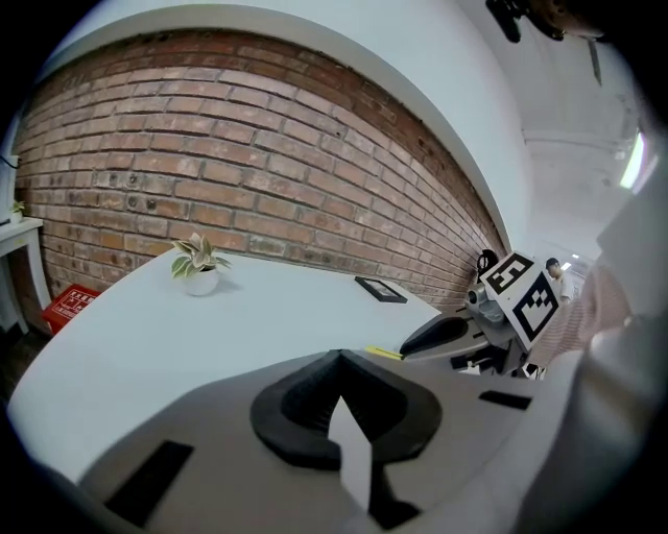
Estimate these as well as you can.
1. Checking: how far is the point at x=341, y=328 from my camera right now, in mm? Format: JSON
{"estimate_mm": 253}
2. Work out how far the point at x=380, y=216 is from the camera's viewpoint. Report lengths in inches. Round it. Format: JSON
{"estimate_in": 22}
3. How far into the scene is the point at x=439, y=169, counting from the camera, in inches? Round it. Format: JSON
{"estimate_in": 23}
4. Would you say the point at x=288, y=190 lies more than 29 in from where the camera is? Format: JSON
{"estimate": false}
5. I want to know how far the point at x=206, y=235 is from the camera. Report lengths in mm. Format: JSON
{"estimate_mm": 357}
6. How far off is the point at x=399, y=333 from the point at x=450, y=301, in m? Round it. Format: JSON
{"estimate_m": 1.13}
